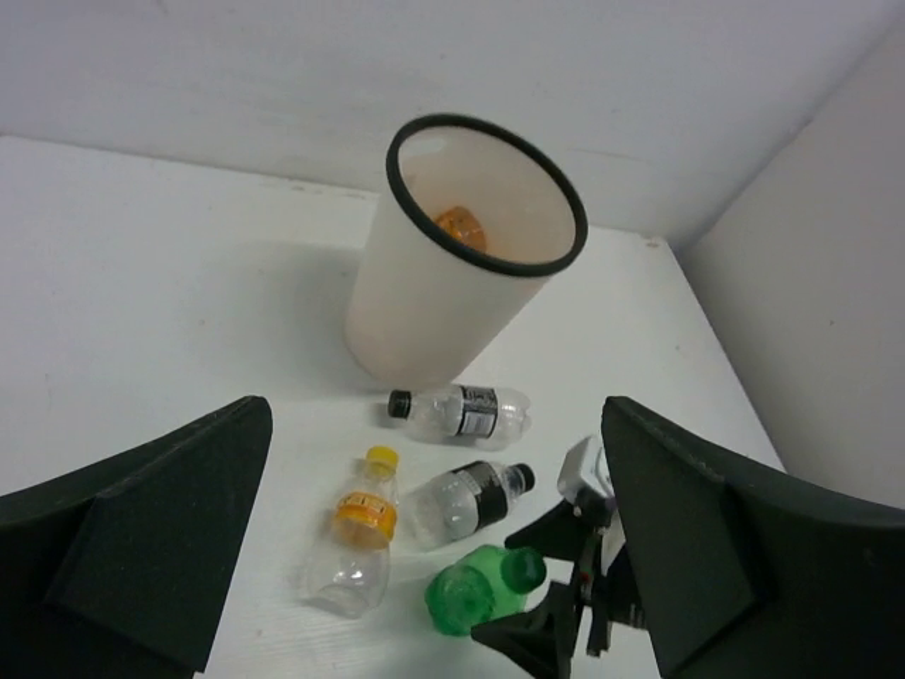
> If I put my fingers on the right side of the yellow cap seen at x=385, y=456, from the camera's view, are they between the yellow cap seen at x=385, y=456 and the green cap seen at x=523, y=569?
Yes
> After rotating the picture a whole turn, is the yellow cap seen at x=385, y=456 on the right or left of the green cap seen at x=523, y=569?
Left
